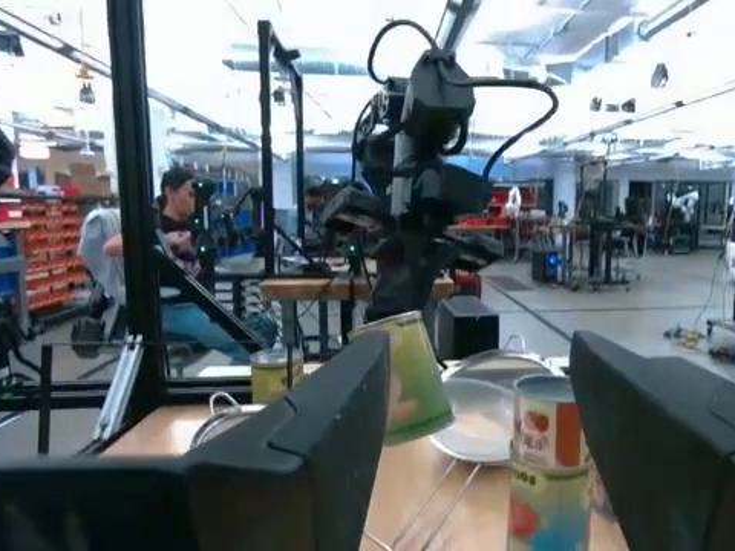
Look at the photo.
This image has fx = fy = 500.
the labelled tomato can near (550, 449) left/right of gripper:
right
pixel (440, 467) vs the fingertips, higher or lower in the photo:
lower
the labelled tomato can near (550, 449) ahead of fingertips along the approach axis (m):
0.20
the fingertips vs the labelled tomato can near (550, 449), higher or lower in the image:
higher
